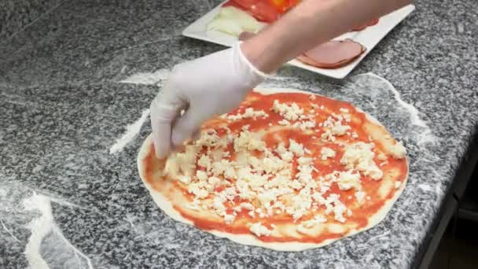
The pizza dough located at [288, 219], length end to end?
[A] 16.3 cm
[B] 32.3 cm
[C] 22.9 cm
[B] 32.3 cm
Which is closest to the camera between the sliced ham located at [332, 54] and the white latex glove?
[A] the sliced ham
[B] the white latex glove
[B] the white latex glove
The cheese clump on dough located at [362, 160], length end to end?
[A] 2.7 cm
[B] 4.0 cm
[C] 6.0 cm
[C] 6.0 cm
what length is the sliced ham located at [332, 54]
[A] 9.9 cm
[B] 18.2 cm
[A] 9.9 cm
